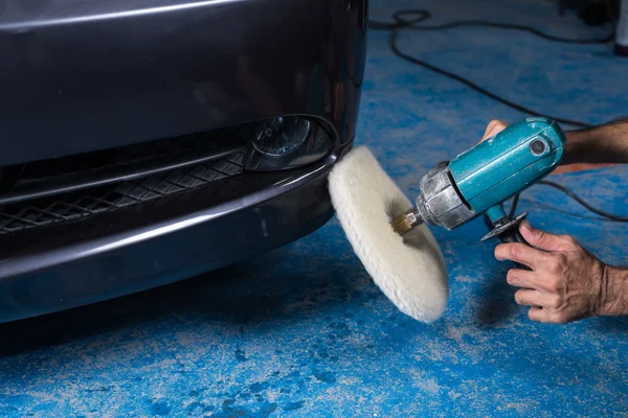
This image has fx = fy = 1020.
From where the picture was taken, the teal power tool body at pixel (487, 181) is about 110 cm away.
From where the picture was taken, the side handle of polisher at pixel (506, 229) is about 115 cm away.
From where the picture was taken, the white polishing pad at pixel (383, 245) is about 112 cm away.
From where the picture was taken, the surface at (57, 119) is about 97 cm away.
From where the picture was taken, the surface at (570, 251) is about 110 cm away.
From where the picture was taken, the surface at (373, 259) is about 110 cm away.
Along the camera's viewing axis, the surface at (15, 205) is 108 cm out.
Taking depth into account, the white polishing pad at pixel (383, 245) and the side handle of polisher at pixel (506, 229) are 14 cm apart.
